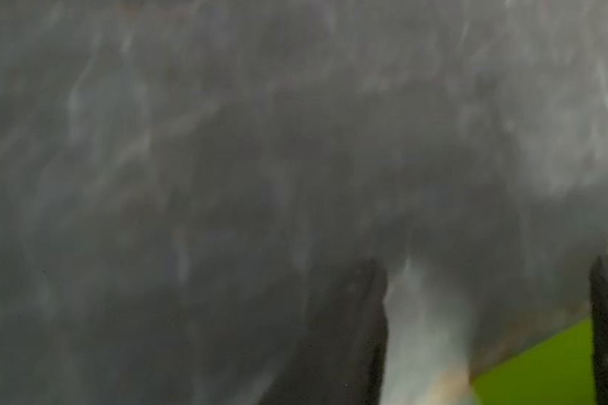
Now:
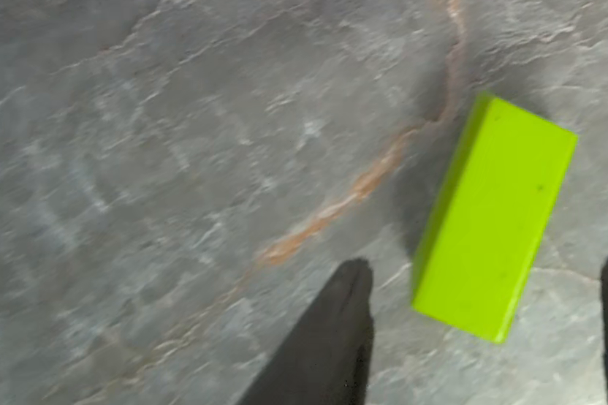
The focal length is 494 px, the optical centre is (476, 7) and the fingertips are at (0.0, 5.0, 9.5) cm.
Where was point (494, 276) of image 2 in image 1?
out of view
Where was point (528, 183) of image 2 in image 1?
out of view
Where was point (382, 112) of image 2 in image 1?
[511, 279]
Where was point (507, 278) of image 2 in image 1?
out of view
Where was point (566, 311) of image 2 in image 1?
out of view
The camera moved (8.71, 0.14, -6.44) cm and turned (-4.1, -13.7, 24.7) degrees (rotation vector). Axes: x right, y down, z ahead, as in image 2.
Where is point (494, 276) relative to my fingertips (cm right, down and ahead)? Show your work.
Same point in image 1: out of view, so can't triangulate
Depth by eye: about 14.3 cm
Right of the camera: about 0.5 cm
Down from the camera: about 7.3 cm
From the fingertips = (right, down, depth) - fingertips = (0.5, 7.3, 14.3) - (0.0, 5.0, 9.5) = (0.5, 2.3, 4.8) cm
Between the fingers? no
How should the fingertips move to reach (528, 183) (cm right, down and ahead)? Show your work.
Same point in image 1: out of view, so can't triangulate
Depth by eye: about 14.6 cm
Right of the camera: about 1.5 cm
Down from the camera: about 4.9 cm
From the fingertips = (right, down, depth) - fingertips = (1.5, 4.9, 14.6) - (0.0, 5.0, 9.5) = (1.5, -0.1, 5.1) cm
Between the fingers? no
